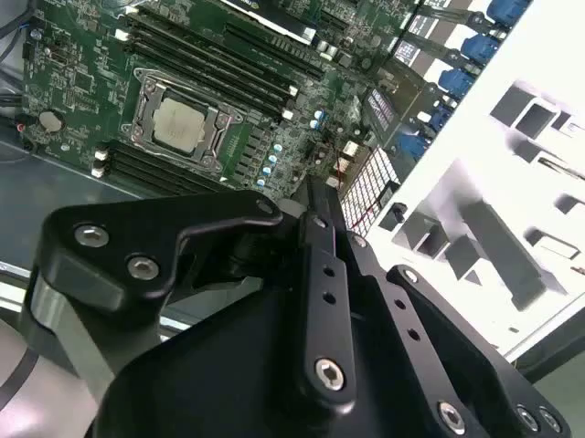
Operator: Give the 3D distance separating point column 411, row 421 and point column 316, row 99.
Robot: ~29.6 centimetres.
Operator: Along the viewing direction, how far away is point column 423, row 236?
Robot: ~37.0 centimetres.
Operator: From where this photo was taken, how far away is point column 316, row 99?
Robot: ~32.5 centimetres.
Operator: Please report how much more distance separates the camera from point column 342, row 160 than from point column 406, row 209.
Robot: ~13.1 centimetres.
